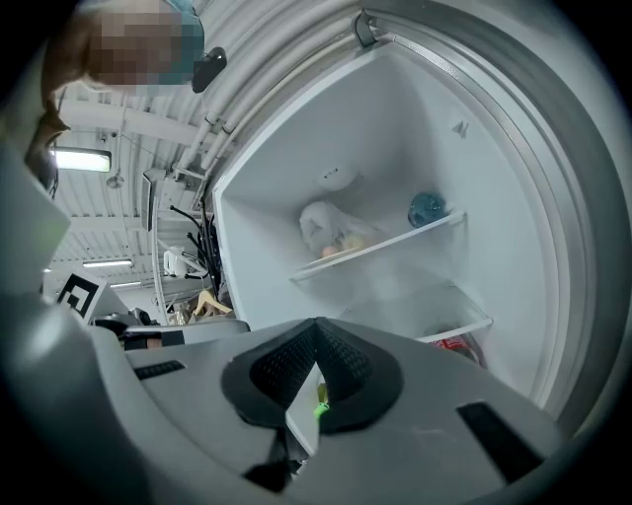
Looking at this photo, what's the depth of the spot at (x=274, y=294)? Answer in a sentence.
The distance between the camera and the spot at (x=274, y=294) comes out to 332 millimeters.
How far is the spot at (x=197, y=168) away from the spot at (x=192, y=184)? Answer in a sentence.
The spot at (x=197, y=168) and the spot at (x=192, y=184) sit about 284 millimeters from each other.
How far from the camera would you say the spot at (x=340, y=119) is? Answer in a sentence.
Seen from the camera, the spot at (x=340, y=119) lies at a depth of 206 millimeters.
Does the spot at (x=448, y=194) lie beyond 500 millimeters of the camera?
No.
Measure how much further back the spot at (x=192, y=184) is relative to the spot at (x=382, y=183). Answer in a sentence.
Seen from the camera, the spot at (x=192, y=184) lies further off than the spot at (x=382, y=183) by about 993 millimeters.
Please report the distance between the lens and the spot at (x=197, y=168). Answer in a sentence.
The scene depth at the spot at (x=197, y=168) is 1266 millimeters.
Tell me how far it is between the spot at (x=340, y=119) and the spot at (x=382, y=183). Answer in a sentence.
In the real scene, the spot at (x=340, y=119) and the spot at (x=382, y=183) are separated by 292 millimeters, point to point.
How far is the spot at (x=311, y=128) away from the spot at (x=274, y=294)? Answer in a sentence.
The real-world distance between the spot at (x=311, y=128) and the spot at (x=274, y=294) is approximately 344 millimeters.
